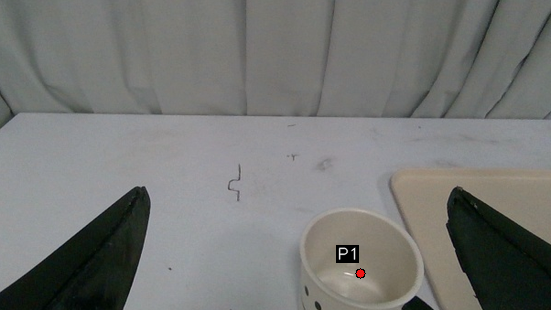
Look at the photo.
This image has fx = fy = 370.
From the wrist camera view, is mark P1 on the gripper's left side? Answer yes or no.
no

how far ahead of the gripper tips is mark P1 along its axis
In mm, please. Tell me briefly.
Mark P1: 156 mm.

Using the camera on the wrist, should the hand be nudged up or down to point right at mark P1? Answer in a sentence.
Shift down, then it points at mark P1.

